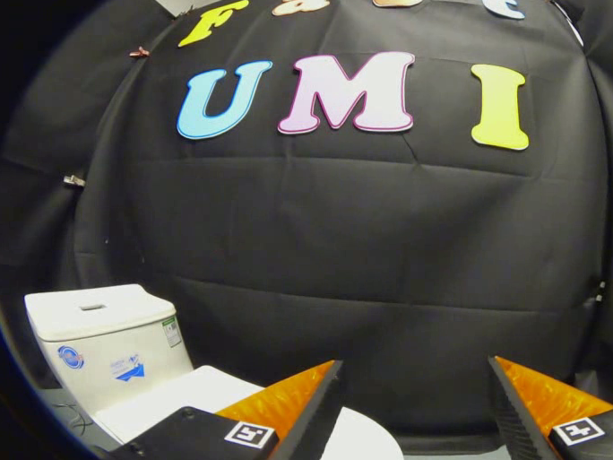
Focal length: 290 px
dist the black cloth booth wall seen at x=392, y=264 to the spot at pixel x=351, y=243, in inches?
About 4.5 inches.

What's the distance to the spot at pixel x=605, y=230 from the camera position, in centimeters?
About 47.8 centimeters.

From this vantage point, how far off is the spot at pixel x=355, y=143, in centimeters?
About 71.2 centimeters.

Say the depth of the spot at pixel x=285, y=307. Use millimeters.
About 728 millimeters.

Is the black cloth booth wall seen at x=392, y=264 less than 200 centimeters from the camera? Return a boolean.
True

